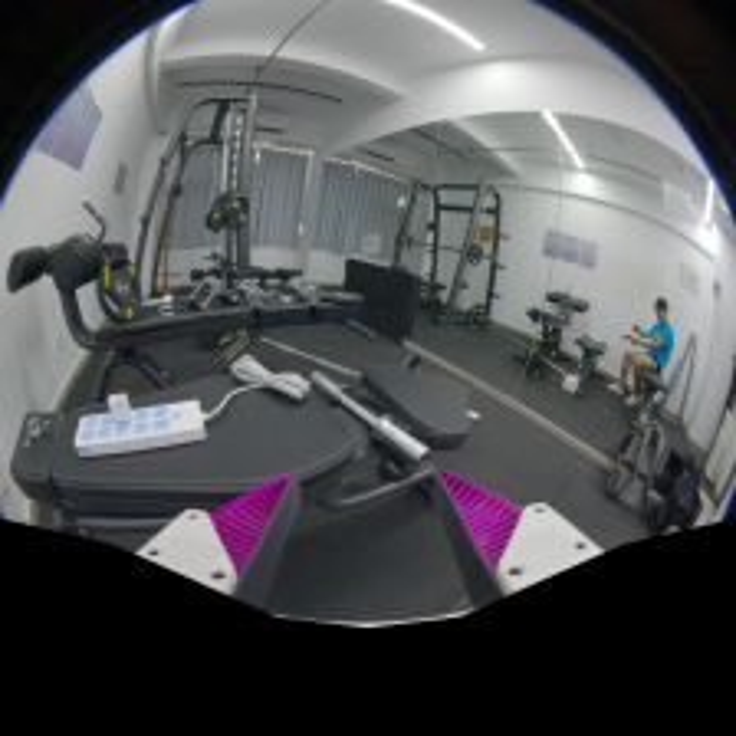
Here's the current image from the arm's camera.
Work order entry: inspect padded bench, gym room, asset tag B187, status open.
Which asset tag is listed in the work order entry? B187
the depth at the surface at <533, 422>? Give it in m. 1.9m.
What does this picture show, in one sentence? It shows a gym room with exercise equipment, seen through a fisheye camera above a gripper with purple finger pads.
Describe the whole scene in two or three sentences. A wide, fisheye view shows a small gym with white walls, a dark floor, padded benches and weight racks. A white power strip with its cable rests on a black bench in the foreground, between the gripper and the rest of the room. A large mirror on the right reflects more equipment and a person in a blue shirt sitting down.
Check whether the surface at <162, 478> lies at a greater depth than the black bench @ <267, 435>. No.
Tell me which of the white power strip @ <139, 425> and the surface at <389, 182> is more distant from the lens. The surface at <389, 182>.
